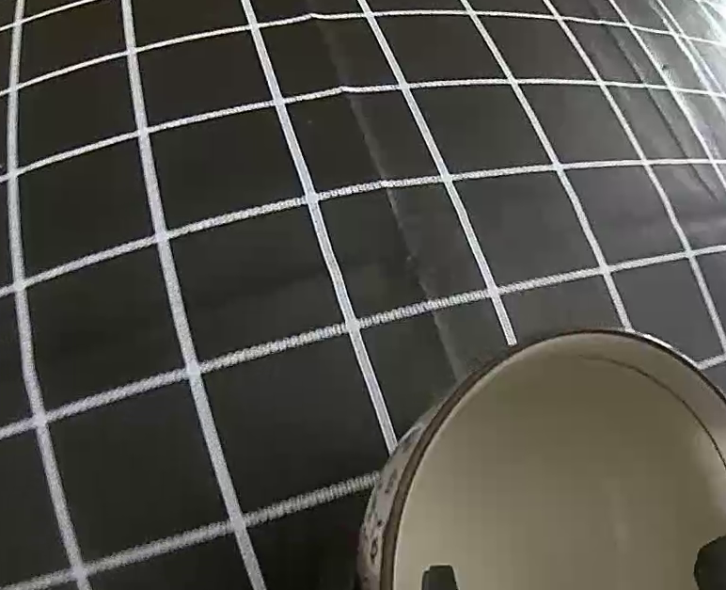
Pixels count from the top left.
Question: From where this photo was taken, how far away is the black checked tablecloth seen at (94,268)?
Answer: 0.160 m.

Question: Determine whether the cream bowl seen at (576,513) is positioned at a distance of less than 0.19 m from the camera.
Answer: Yes.

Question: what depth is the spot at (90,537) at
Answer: 0.131 m.

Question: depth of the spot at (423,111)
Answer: 0.204 m.

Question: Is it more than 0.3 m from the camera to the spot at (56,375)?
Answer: No.

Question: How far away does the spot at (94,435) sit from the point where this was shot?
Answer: 0.142 m.

